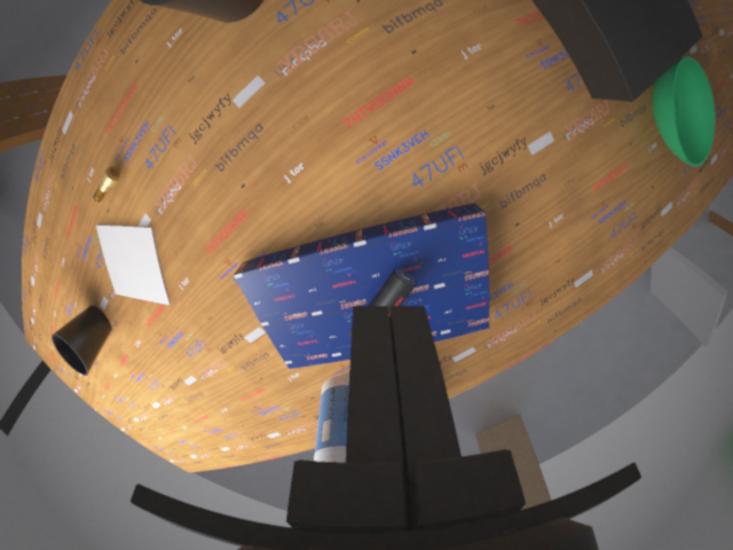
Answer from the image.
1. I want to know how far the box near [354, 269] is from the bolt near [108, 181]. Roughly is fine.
My estimate is 25 cm.
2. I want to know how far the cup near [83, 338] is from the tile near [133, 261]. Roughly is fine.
My estimate is 14 cm.
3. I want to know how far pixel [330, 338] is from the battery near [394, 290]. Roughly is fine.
My estimate is 9 cm.
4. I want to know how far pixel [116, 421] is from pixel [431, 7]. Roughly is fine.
My estimate is 96 cm.
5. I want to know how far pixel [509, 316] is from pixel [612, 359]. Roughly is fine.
My estimate is 260 cm.
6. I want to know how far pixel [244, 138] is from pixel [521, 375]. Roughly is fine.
My estimate is 213 cm.
